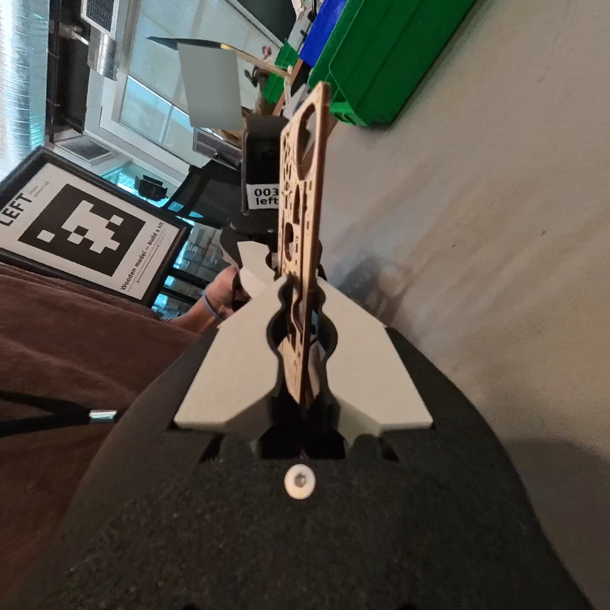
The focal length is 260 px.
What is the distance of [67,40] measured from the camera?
3.18 metres

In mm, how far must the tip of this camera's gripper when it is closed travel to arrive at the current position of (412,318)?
83

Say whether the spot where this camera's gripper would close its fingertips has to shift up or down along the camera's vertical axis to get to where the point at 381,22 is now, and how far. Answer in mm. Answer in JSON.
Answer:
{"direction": "up", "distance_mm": 275}

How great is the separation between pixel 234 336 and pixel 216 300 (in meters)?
0.23

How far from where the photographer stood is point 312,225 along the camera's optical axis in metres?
0.11

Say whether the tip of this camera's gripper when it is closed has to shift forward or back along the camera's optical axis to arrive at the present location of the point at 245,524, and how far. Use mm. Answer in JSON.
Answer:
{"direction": "back", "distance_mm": 108}

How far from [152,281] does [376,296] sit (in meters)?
0.53

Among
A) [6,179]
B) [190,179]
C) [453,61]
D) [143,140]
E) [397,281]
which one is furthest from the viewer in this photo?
[143,140]

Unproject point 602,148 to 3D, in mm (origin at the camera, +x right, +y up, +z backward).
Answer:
(140, 73, -120)

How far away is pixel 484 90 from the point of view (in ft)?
0.68

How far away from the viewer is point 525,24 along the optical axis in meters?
0.20

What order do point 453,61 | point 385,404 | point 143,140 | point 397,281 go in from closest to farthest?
point 385,404 → point 397,281 → point 453,61 → point 143,140

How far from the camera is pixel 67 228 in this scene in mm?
508

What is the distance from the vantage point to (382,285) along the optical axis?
219 mm

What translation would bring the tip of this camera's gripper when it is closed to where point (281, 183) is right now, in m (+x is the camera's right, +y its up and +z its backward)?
(-0.014, 0.062, -0.009)

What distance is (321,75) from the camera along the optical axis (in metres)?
0.44

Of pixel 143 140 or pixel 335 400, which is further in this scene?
pixel 143 140

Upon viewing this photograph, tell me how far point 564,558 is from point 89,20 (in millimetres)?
5062

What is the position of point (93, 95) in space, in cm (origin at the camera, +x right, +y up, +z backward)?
(-308.0, 304.8, -372.3)

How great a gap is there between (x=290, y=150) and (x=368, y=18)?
0.25m

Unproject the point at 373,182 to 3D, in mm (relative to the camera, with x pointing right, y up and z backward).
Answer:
(83, 148, -308)

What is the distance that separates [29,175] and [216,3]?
4.95 m

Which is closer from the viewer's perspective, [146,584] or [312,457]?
[146,584]

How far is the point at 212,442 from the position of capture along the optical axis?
0.06 m

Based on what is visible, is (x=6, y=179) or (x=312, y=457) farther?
(x=6, y=179)

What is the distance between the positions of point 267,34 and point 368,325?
5.35 metres

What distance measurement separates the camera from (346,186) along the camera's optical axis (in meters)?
0.38
